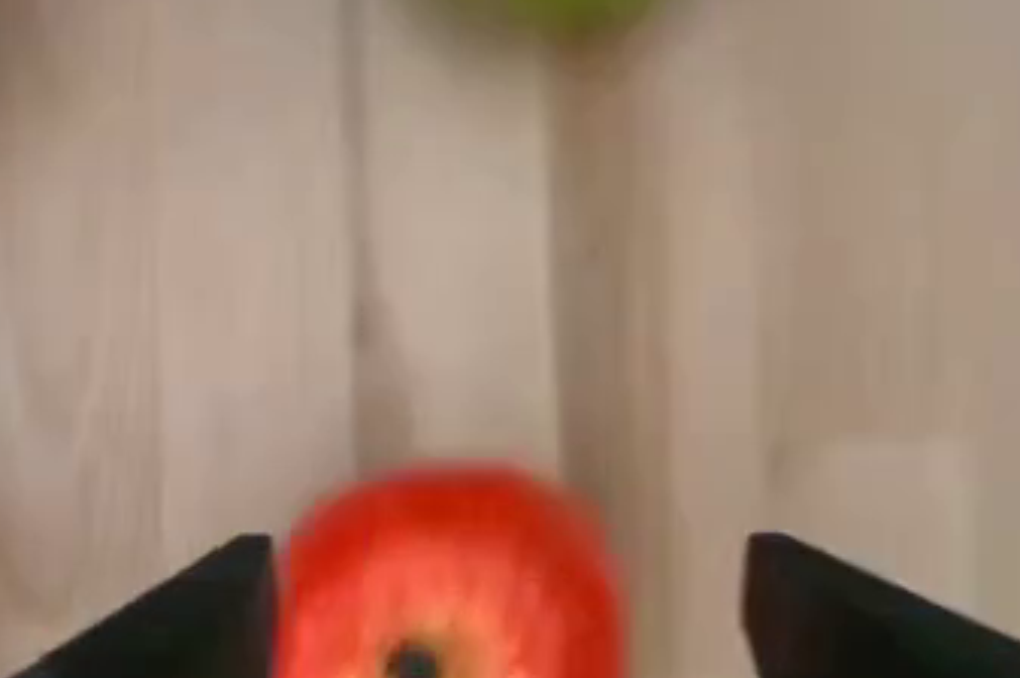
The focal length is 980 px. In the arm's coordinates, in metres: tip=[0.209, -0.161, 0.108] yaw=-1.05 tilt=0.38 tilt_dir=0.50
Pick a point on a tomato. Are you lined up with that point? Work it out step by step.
Tomato: at (449, 618)
Spot straight below the gripper: (477, 525)
Gap right in the image ≈ -0.004 m
Gap up in the image ≈ -0.016 m
Image right, in the arm's axes = (cos(yaw), sin(yaw)) = (cos(-1.05), sin(-1.05)) = (0.498, -0.867)
Image up, in the arm's axes = (-sin(yaw), cos(yaw)) = (0.867, 0.498)
Move = gap right * image right + gap up * image up = -0.004 * (0.498, -0.867) + (-0.016) * (0.867, 0.498) = (-0.016, -0.004) m
Goal = tip + move = (0.209, -0.161) + (-0.016, -0.004) = (0.193, -0.165) m
Distance to move = sqrt((-0.016)^2 + (-0.004)^2) = 0.016 m
Lined up (within 0.02 m)? 0.016 < 0.02, so yes
